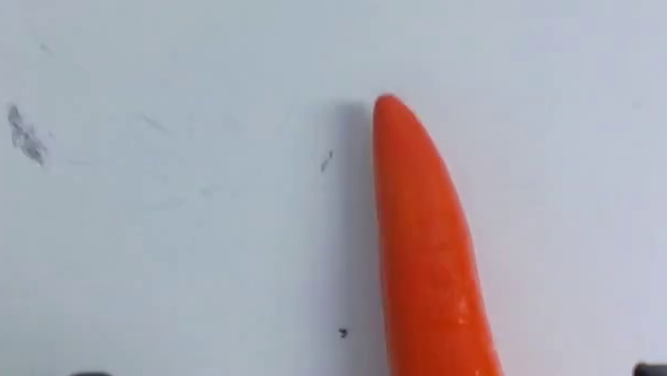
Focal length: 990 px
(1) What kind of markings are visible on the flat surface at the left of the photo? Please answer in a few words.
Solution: Dark grey smudges and scuffs
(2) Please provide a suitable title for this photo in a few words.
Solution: A Carrot on a White Surface
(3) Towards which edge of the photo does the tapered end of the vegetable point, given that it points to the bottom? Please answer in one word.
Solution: Top
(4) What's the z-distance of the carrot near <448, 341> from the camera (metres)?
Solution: 0.26 m
